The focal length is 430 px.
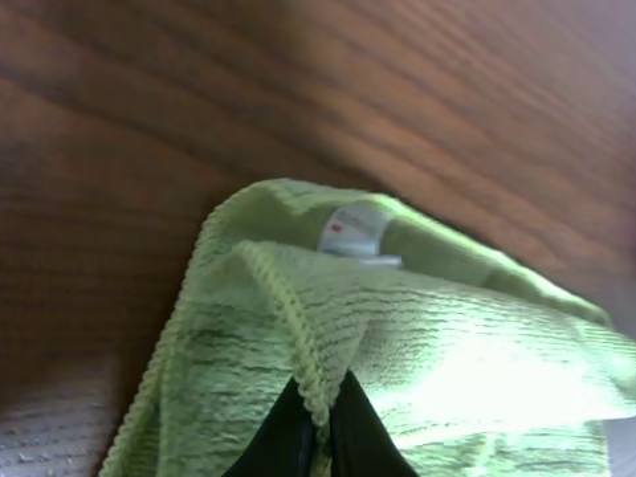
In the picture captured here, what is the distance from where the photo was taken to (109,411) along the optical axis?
0.349ft

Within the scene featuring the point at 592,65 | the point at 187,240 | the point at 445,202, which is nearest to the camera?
the point at 187,240

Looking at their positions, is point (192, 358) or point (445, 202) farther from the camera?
point (445, 202)

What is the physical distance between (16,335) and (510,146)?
210 mm

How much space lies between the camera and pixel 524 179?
221mm

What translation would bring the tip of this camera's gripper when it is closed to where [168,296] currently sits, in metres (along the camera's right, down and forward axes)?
(-0.039, -0.019, 0.018)

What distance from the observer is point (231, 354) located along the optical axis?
0.112 m

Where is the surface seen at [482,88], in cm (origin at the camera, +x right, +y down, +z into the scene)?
(7.4, -6.7, 19.1)

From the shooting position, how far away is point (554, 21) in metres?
0.226

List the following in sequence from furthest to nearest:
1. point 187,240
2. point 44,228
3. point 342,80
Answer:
point 342,80, point 187,240, point 44,228

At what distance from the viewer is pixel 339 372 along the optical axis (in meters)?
0.083

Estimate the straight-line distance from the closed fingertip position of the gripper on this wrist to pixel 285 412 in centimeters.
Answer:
2.5

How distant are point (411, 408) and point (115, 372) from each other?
99 millimetres

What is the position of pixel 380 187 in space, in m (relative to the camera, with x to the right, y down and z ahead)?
(0.023, -0.019, 0.158)

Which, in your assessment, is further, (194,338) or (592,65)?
(592,65)

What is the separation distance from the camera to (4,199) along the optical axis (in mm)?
90

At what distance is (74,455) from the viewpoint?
0.336 ft

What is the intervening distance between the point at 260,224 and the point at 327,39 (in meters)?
0.066

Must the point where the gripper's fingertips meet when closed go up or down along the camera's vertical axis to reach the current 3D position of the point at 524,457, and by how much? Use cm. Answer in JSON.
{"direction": "down", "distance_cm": 7.7}

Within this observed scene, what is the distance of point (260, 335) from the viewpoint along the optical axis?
0.115 meters

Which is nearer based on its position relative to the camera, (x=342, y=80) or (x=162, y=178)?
(x=162, y=178)

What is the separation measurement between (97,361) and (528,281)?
7.69 inches

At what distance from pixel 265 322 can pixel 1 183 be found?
67 mm

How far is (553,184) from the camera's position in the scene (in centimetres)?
24.2

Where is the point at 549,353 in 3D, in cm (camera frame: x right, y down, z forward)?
(10.3, 5.1, 19.0)

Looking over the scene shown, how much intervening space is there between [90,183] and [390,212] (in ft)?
0.301

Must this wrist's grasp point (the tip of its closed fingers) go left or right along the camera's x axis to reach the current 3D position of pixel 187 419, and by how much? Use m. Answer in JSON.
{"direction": "left", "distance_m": 0.032}
